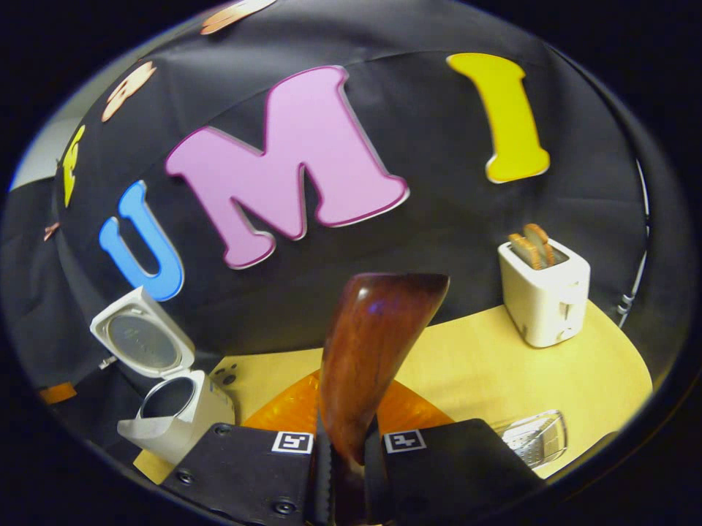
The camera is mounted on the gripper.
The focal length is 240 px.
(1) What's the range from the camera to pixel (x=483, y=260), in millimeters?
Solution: Around 438 millimeters.
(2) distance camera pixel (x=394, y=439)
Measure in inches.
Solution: Around 2.4 inches.
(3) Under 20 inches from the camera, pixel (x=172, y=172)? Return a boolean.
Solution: True
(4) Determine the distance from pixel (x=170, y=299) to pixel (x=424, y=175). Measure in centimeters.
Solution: Around 63.2 centimeters.
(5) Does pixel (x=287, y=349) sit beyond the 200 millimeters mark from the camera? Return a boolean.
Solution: True
